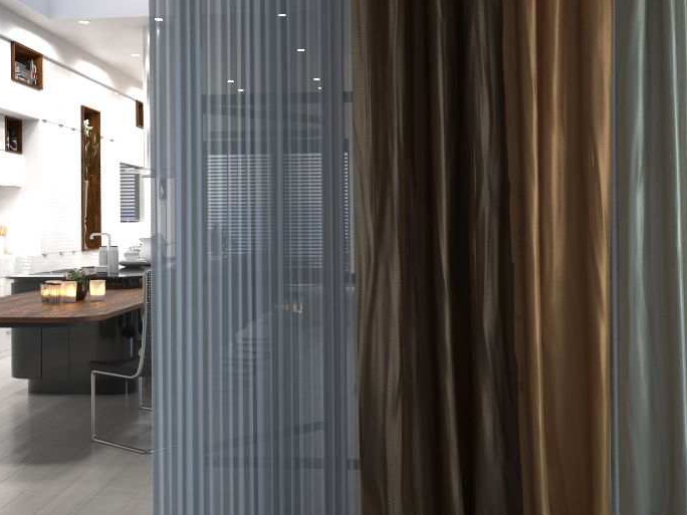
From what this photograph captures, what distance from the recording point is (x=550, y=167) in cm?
216

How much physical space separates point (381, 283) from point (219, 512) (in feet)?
2.42

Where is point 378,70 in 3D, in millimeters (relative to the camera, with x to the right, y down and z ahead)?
(82, -445, 2110)

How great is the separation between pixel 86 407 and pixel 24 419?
486 millimetres

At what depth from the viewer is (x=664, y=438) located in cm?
218

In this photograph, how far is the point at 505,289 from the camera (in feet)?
7.17

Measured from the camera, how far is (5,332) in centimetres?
846

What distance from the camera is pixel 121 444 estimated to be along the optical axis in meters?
5.10

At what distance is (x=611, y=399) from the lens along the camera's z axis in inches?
87.6

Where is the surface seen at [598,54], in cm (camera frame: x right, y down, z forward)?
(60, -48, 212)

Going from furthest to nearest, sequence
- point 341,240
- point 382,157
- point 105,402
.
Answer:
point 105,402, point 341,240, point 382,157

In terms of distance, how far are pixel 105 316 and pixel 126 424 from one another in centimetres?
123

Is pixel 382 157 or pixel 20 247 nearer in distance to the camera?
pixel 382 157

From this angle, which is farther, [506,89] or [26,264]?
[26,264]

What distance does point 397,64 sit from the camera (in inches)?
83.3

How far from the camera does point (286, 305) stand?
2.29 metres

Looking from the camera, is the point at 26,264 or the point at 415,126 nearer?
the point at 415,126

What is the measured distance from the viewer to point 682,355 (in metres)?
2.11

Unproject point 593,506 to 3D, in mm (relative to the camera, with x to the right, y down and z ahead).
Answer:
(575, 574, 2118)

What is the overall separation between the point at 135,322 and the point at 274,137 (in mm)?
4479

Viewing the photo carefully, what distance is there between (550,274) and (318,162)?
63cm

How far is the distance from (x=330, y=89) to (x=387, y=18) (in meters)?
0.24

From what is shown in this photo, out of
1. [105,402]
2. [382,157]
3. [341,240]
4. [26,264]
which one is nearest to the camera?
[382,157]
